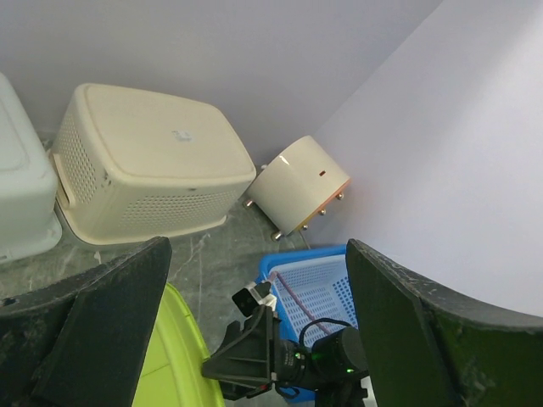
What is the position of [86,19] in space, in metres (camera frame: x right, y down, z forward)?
(-0.313, -0.319, 0.560)

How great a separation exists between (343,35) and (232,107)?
32.5cm

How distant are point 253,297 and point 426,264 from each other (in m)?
0.542

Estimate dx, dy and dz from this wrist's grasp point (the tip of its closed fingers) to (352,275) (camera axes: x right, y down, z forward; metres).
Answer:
(0.033, 0.010, -0.009)

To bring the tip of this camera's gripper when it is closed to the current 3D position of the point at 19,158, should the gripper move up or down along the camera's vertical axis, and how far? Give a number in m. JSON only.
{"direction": "up", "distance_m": 0.088}

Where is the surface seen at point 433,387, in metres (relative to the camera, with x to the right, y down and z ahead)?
(0.037, 0.041, 0.074)

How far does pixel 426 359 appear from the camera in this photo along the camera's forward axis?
7.6 cm

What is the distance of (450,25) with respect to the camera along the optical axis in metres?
0.810

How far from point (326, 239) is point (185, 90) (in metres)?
0.599

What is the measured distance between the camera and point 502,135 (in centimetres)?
73.0

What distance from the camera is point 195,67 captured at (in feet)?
2.379

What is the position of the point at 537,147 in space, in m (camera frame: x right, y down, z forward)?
(0.558, -0.121, 0.687)

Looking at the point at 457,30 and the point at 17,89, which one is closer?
the point at 17,89

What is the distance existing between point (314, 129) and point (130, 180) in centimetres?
71.3

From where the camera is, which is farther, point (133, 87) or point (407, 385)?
point (133, 87)

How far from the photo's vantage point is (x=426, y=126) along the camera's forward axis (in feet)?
2.776

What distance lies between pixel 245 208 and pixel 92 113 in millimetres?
492

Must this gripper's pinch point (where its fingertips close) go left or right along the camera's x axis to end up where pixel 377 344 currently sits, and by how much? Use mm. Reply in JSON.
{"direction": "right", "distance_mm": 34}

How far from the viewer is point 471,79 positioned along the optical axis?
77.5cm

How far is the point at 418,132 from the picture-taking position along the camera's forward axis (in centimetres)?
85.9

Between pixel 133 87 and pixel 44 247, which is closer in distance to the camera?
pixel 44 247

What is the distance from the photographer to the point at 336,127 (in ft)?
3.408

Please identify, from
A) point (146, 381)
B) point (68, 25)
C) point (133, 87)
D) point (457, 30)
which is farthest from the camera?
point (457, 30)

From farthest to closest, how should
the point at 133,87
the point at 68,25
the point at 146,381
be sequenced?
the point at 133,87 → the point at 68,25 → the point at 146,381

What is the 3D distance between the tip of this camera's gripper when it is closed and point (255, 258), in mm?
723

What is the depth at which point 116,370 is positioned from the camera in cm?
9.8

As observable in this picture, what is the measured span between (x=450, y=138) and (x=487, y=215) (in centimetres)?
20.4
